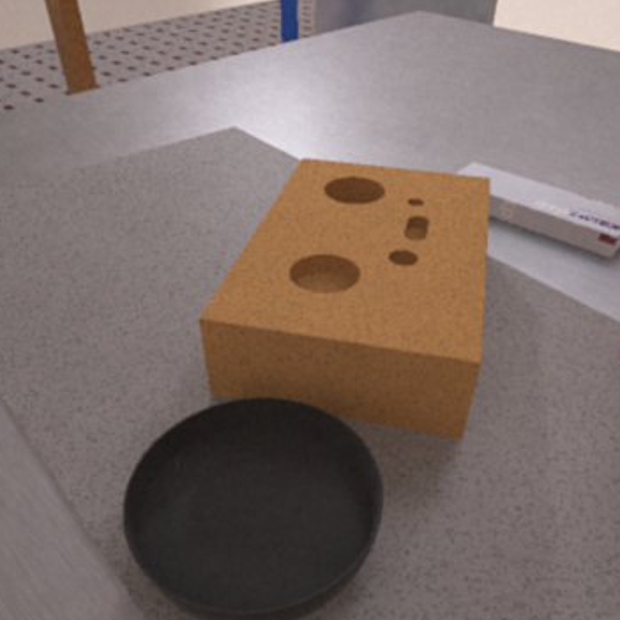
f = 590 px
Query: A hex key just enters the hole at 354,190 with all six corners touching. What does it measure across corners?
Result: Approximately 3.9 cm.
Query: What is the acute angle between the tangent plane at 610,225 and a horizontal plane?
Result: Approximately 2 deg.
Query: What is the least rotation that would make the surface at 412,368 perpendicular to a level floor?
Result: Approximately 0 deg.
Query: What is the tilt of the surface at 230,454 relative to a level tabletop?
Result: Approximately 0 deg.
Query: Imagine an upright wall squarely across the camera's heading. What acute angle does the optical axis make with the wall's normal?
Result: Approximately 36 deg.
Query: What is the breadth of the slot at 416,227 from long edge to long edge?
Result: Approximately 1.3 cm.
